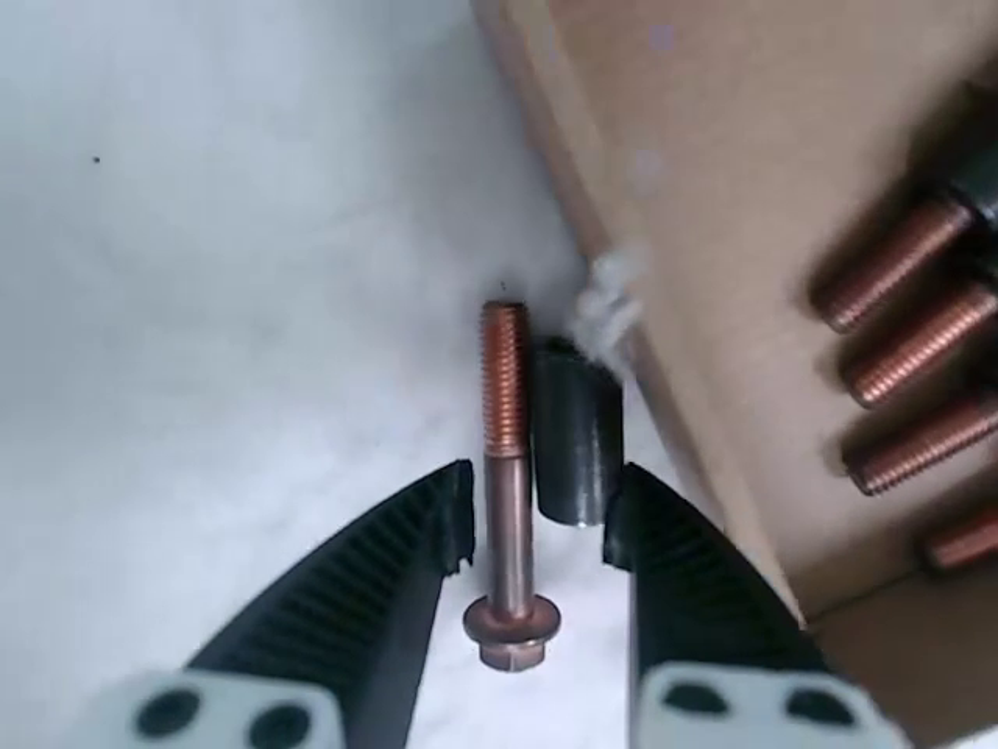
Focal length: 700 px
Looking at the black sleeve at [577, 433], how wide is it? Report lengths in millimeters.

It's about 17 mm across.

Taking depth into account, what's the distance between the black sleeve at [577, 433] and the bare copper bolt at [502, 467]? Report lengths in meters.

Somewhere around 0.018 m.

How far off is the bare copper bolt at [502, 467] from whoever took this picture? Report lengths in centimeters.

Roughly 13.5 cm from the viewpoint.

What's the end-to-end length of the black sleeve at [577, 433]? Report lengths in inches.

Estimated 1.3 in.

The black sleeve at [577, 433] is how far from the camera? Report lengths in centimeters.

I'd estimate 12.6 cm.

